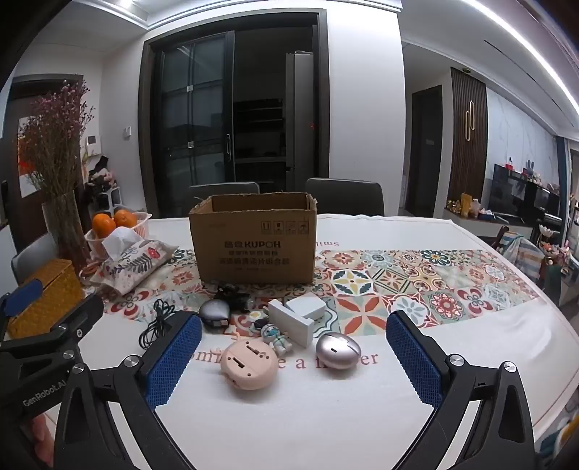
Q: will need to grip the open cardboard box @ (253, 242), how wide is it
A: Around 22.5 cm
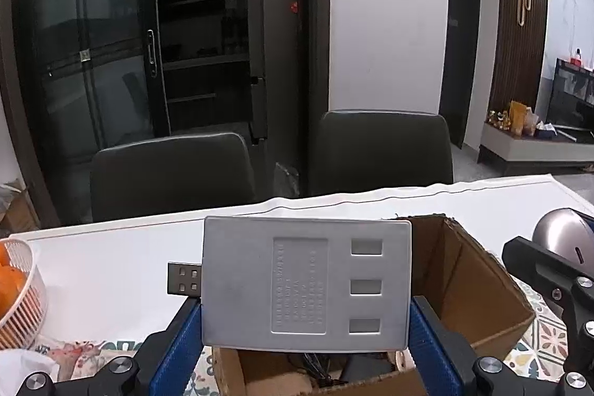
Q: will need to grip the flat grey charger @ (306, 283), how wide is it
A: Around 4.8 cm
